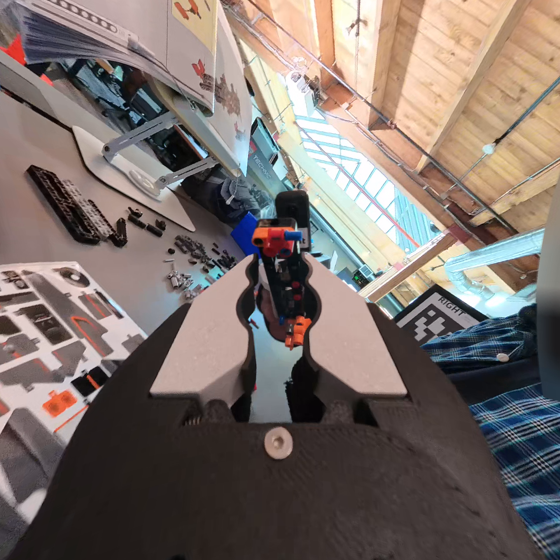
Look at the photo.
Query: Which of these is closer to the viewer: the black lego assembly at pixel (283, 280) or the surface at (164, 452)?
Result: surface at (164, 452)
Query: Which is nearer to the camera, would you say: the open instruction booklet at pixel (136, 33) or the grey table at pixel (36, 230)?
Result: grey table
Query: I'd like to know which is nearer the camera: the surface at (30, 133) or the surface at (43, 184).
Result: surface at (43, 184)
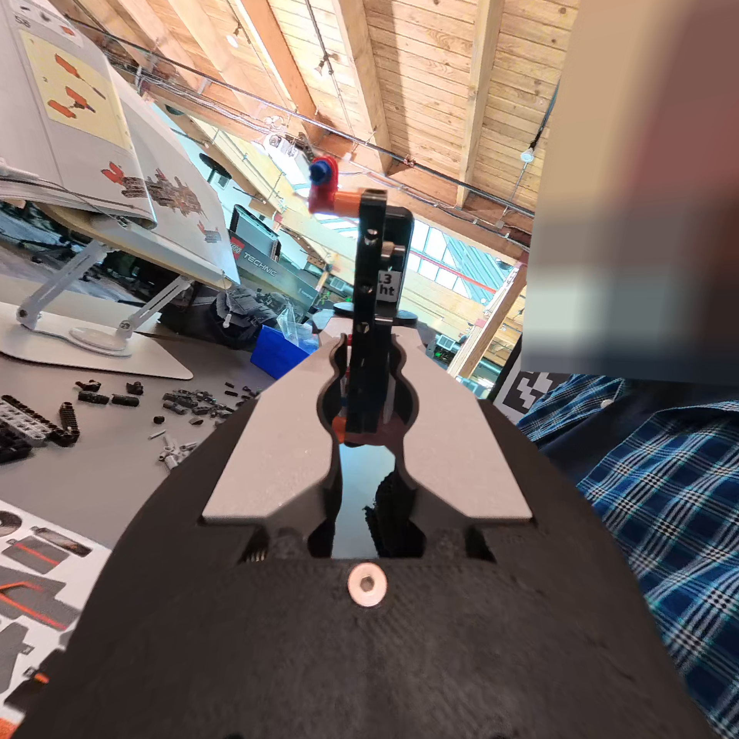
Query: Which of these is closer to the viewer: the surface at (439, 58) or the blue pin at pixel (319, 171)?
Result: blue pin at pixel (319, 171)
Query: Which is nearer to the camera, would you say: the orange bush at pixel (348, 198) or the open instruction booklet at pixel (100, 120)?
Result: orange bush
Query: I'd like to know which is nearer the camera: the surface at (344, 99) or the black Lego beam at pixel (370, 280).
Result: black Lego beam at pixel (370, 280)
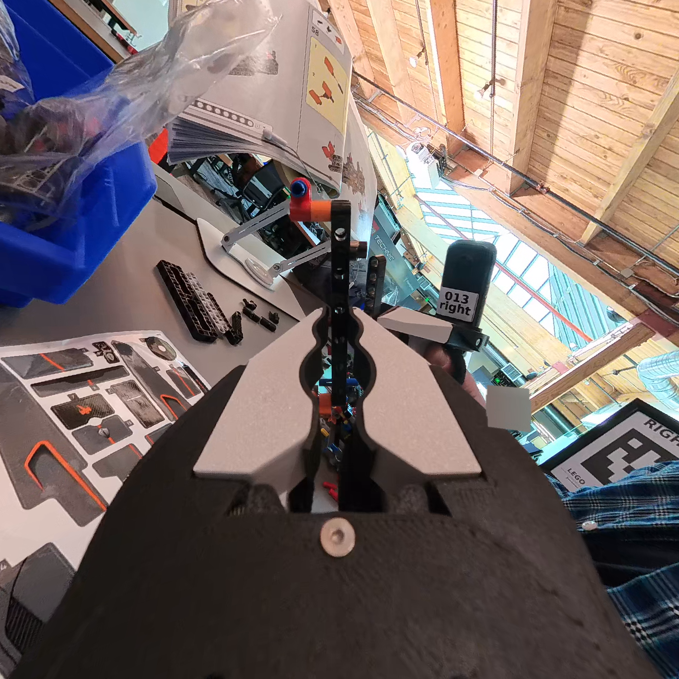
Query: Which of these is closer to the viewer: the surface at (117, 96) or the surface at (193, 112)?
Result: surface at (117, 96)
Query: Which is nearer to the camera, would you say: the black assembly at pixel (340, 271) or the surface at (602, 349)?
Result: black assembly at pixel (340, 271)
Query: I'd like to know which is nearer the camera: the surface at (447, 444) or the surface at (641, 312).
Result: surface at (447, 444)
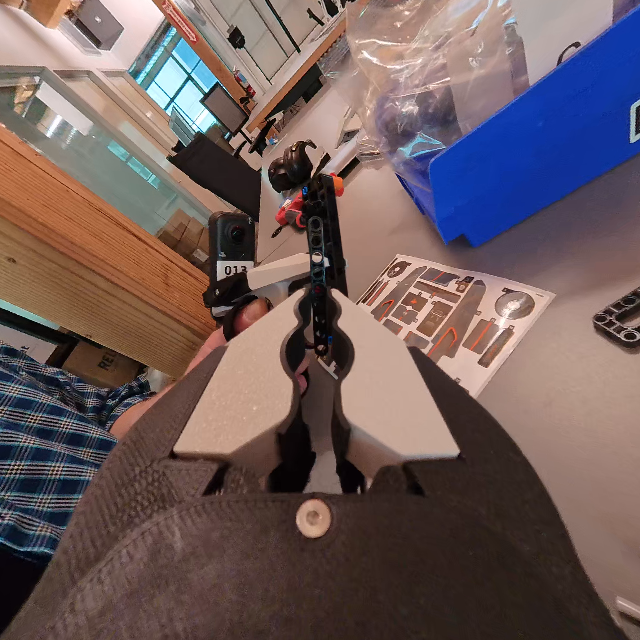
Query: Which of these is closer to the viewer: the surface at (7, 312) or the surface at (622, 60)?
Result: surface at (622, 60)
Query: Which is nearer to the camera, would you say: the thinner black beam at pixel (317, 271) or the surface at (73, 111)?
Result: thinner black beam at pixel (317, 271)
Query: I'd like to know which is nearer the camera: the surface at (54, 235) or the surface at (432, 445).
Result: surface at (432, 445)
